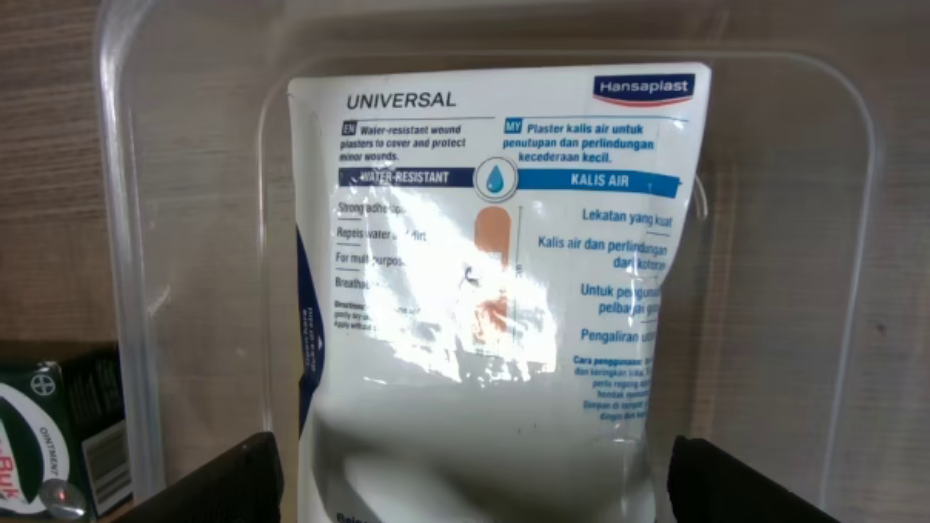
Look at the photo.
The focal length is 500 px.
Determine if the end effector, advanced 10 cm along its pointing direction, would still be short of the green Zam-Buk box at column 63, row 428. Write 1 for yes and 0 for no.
0
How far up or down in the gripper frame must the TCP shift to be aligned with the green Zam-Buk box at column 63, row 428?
down 5.2 cm
